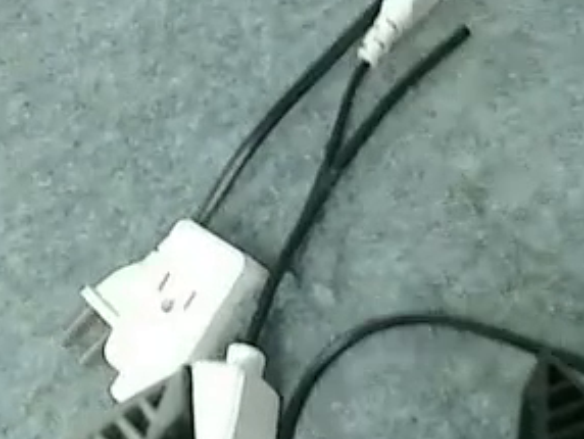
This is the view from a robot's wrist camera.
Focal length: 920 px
The distance from the camera to point (31,58) minus the distance to point (303,270) comes out to 3.6 inches.
Seen from the camera, point (101,286) lies at a depth of 12.0 inches.
The Euclidean distance from point (43,401) to point (31,58) measures 5.9 inches.
Point (43,401) has a depth from the camera of 11.9 inches.
